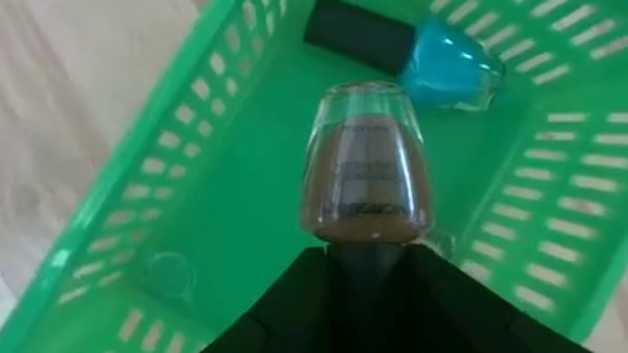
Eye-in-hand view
Query: Estimate the offset from the camera to the blue bottle in cm, expressed along x right, y down, z forward.
Result: (3.3, -3.4, 15.7)
